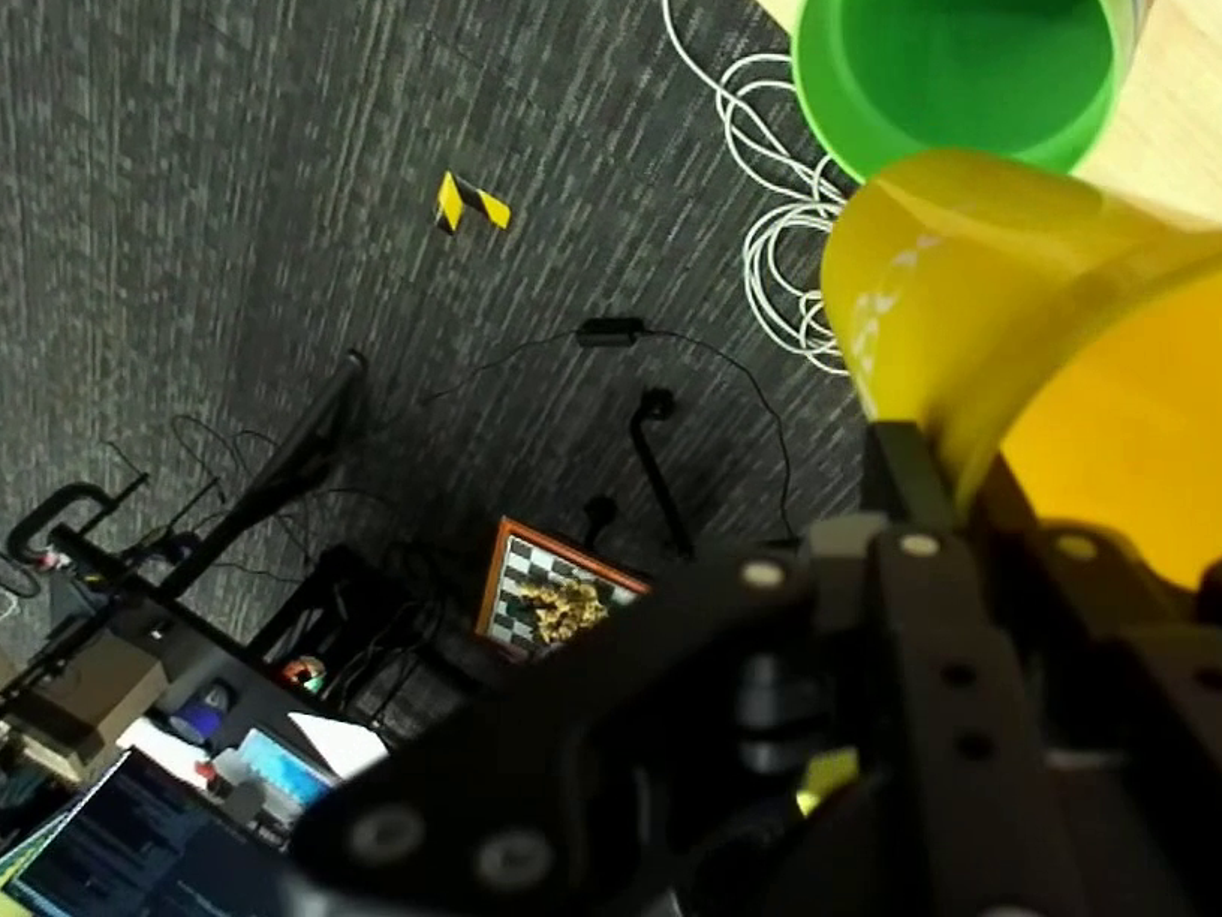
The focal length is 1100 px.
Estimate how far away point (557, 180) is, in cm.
204.7
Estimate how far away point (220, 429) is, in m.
3.134
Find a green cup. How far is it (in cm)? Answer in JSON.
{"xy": [966, 23], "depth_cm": 37.6}
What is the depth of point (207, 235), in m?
2.589
